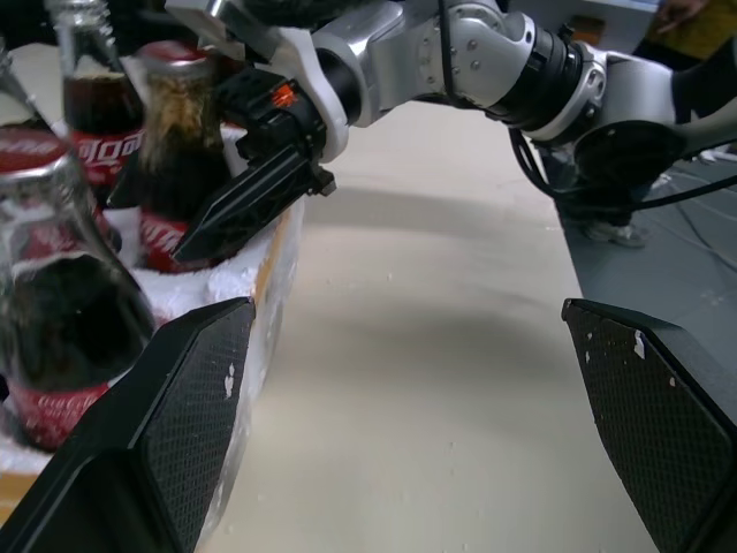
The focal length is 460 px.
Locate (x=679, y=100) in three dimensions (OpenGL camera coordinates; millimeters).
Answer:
(193, 110, -279)

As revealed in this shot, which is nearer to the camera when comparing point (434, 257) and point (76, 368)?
point (76, 368)

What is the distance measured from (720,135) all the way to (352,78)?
0.222 metres

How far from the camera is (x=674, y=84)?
0.281 metres

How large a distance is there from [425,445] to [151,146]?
8.11 inches

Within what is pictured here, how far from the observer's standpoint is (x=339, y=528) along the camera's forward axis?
0.219 m

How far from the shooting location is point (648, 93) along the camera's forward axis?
27.6 cm

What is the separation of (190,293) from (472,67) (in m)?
0.195

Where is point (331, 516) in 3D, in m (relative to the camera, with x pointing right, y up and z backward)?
(-0.019, -0.118, -0.223)

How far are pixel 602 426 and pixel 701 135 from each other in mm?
271

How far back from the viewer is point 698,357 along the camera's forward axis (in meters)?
0.068

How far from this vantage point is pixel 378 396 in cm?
27.7

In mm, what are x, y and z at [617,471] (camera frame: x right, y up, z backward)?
(45, -35, -81)

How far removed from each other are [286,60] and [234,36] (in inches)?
1.05

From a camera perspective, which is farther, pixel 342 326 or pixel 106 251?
pixel 342 326

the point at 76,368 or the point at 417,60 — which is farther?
the point at 417,60

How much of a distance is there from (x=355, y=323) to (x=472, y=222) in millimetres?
184

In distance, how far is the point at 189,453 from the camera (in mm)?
67

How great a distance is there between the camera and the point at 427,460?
0.250 metres

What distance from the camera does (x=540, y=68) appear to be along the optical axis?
10.27 inches

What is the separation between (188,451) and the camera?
6.6 centimetres

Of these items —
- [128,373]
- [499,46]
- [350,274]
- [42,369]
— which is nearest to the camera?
[128,373]

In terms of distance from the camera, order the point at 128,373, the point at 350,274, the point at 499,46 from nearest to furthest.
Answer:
the point at 128,373 < the point at 499,46 < the point at 350,274
